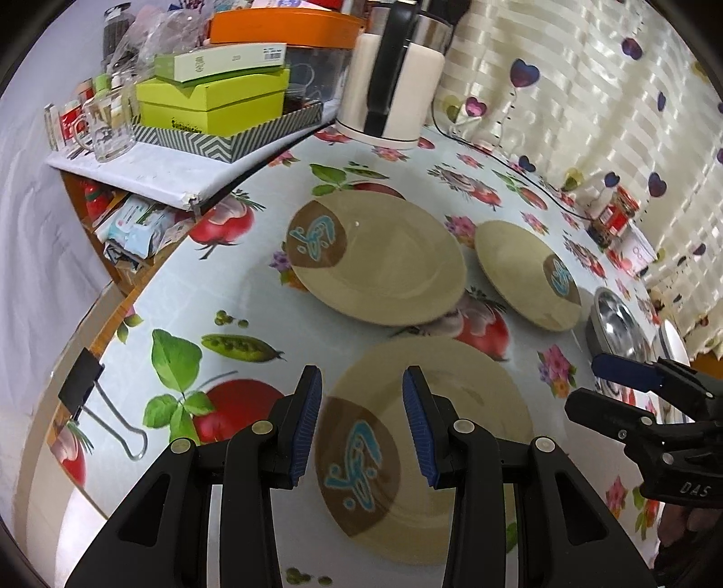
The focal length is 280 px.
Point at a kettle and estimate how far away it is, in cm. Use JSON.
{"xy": [385, 74], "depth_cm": 24.1}
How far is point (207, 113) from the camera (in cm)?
24.2
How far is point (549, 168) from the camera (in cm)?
47.1
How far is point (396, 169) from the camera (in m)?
0.337
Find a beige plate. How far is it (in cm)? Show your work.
Position in the image: (373, 256)
Edge pixels: (289, 227), (463, 288)
Apparent size = sqrt((463 - 289)**2 + (288 - 227)**2) = 184 px
Actual size ~ 14.6 cm
Depth = focal length * actual size / apparent size = 280 * 14.6 / 184 = 22.2 cm
